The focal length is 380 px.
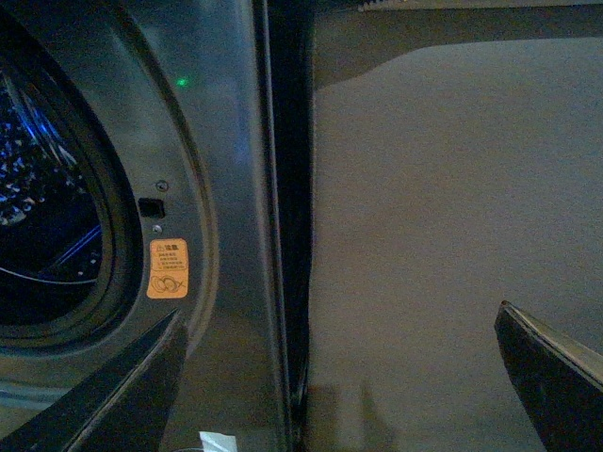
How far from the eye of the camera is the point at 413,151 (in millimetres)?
234

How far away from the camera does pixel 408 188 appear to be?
0.25m

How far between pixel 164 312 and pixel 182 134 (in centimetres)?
15.5

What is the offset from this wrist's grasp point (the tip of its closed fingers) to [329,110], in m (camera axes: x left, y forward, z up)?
(-0.009, 0.129, 0.096)

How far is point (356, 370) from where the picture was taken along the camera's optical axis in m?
0.34

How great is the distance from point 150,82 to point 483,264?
24.9 cm

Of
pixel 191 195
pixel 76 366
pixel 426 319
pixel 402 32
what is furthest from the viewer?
pixel 76 366

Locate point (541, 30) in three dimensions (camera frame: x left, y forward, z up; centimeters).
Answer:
(-12.8, 19.9, 10.7)

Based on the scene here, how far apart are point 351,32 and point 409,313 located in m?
0.21

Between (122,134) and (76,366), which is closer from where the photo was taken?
(122,134)

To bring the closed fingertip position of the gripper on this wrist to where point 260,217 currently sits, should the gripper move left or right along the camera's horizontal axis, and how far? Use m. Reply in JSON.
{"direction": "left", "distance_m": 0.036}

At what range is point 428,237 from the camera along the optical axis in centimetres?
26.3

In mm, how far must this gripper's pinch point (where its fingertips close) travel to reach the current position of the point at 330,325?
225

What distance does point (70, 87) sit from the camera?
0.22 metres

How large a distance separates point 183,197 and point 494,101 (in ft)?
0.66

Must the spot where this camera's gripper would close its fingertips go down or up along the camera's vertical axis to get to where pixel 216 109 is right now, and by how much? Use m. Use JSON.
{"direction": "up", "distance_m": 0.092}

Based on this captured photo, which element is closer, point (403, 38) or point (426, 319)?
point (403, 38)

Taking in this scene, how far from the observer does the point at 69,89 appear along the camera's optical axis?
21.9 cm

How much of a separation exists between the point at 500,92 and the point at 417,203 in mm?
81

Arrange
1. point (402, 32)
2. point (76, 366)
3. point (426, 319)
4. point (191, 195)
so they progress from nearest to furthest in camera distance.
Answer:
point (402, 32) < point (191, 195) < point (426, 319) < point (76, 366)

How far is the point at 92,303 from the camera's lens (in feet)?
1.05

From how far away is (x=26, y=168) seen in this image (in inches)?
28.35

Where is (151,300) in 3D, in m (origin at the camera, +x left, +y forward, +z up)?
(0.123, 0.304, -0.057)

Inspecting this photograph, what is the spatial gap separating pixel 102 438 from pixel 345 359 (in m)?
0.29

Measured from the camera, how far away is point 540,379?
83 millimetres

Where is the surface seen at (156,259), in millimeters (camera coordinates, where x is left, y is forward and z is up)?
(109, 280, -22)
